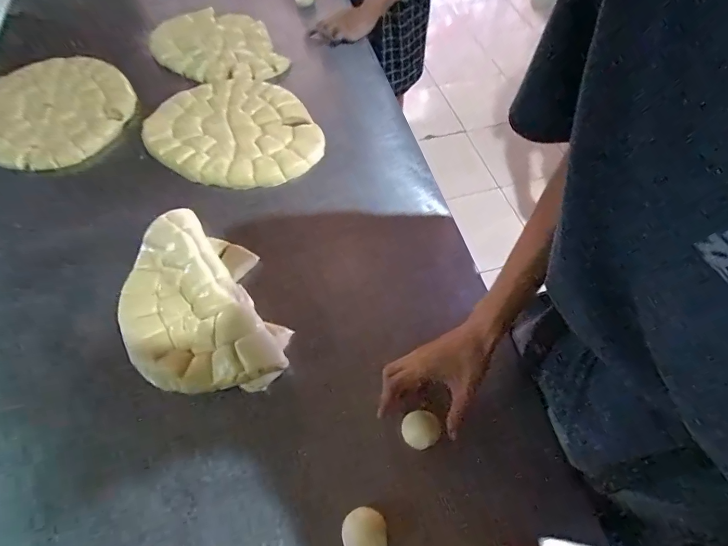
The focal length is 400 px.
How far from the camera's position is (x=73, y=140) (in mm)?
734

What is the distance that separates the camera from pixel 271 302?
64.4 cm

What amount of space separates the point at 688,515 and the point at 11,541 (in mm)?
724

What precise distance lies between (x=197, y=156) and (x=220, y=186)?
0.230 ft

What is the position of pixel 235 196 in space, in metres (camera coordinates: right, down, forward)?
(-0.221, -0.132, 0.691)

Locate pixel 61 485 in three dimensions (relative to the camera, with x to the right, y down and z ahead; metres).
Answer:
(-0.365, 0.257, 0.484)

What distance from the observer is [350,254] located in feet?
2.24

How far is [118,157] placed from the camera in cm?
75.0

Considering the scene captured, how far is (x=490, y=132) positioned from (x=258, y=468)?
201.8cm

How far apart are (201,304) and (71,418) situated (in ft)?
0.69

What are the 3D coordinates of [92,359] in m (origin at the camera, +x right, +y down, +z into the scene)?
(-0.379, 0.120, 0.561)

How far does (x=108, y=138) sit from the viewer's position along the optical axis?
763mm

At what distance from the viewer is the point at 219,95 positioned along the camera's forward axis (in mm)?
825

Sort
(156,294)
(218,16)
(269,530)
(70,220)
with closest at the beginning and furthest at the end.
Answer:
(269,530) → (156,294) → (70,220) → (218,16)

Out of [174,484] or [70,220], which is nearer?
[174,484]

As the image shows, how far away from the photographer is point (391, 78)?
126.2cm

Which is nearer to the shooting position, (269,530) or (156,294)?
(269,530)

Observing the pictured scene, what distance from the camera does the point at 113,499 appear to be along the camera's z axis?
0.48m

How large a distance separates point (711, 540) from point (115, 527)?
62.0 cm

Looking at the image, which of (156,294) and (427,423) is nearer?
(427,423)

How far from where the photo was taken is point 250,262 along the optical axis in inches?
24.96

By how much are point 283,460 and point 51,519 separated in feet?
0.89

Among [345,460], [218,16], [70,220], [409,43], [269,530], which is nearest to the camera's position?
[269,530]
